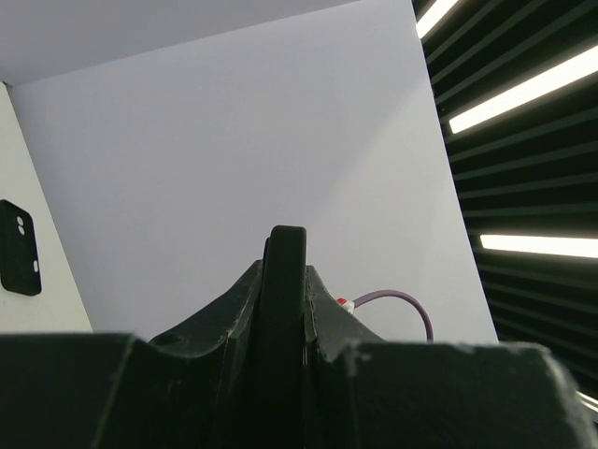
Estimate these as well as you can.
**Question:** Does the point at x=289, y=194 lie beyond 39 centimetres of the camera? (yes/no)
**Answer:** Yes.

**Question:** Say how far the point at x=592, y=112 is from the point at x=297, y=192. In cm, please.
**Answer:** Around 168.6 centimetres.

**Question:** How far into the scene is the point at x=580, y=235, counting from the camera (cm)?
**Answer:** Around 198.7 centimetres.

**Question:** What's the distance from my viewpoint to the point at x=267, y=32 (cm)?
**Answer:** Around 85.4 centimetres.

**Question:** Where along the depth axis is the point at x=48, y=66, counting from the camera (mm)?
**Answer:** Around 737 millimetres.

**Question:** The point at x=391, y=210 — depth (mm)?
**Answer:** Around 934 millimetres.

